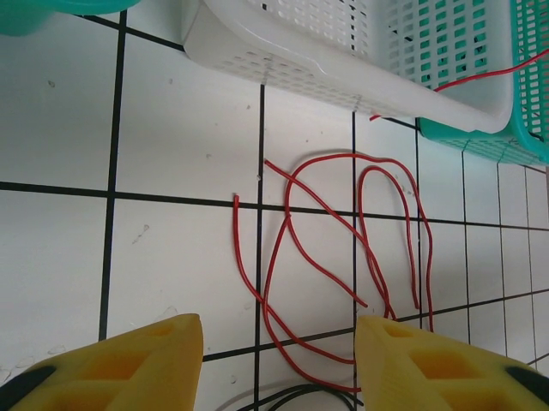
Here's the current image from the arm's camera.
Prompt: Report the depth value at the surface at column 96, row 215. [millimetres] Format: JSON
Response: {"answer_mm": 186}

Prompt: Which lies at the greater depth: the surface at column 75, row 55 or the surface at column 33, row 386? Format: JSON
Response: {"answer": "surface at column 75, row 55"}

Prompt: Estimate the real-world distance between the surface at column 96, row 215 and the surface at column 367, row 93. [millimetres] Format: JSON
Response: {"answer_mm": 158}

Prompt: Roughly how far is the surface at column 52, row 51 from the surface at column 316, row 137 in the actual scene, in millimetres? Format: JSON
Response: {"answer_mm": 188}

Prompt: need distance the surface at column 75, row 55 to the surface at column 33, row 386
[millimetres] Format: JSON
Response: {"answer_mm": 184}

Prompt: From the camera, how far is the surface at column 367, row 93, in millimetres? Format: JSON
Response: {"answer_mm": 170}

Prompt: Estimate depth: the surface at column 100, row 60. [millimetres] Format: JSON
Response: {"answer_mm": 192}

